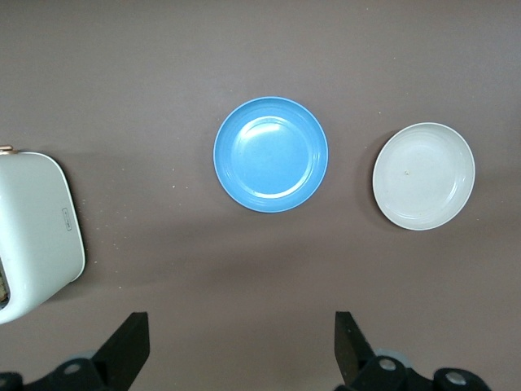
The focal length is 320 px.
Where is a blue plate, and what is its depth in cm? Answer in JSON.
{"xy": [270, 148], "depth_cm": 55.6}
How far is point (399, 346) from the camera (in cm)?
64.9
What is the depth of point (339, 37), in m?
0.55
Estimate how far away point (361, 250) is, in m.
0.61
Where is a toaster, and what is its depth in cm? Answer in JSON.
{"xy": [42, 254], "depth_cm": 43.6}
